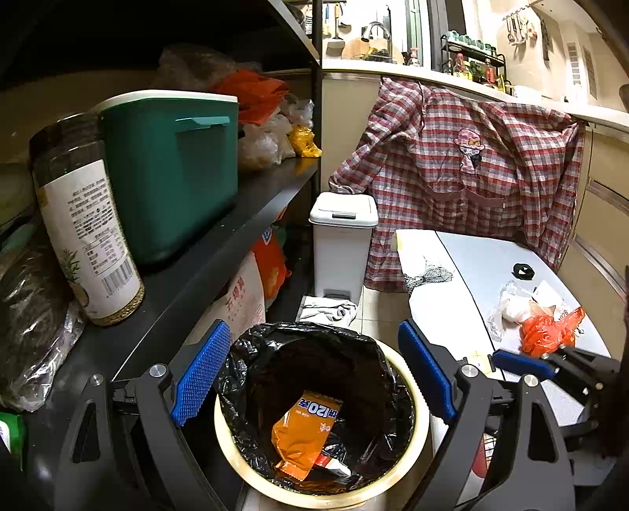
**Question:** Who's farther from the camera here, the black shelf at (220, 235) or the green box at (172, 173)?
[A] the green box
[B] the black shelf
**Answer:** B

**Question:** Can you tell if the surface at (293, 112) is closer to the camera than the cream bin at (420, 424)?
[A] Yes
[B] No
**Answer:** B

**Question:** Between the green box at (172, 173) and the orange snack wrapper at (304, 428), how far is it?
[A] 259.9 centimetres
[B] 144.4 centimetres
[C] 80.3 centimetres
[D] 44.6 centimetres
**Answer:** D

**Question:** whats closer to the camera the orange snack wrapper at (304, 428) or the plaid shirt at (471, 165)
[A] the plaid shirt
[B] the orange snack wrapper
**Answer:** B

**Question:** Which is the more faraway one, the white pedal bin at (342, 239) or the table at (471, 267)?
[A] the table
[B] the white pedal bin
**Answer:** B

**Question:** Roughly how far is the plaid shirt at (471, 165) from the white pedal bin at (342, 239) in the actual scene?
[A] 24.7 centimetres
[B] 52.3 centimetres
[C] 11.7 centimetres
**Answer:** B

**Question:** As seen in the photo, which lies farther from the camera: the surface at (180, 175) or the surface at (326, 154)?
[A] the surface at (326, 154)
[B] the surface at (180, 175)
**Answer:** A

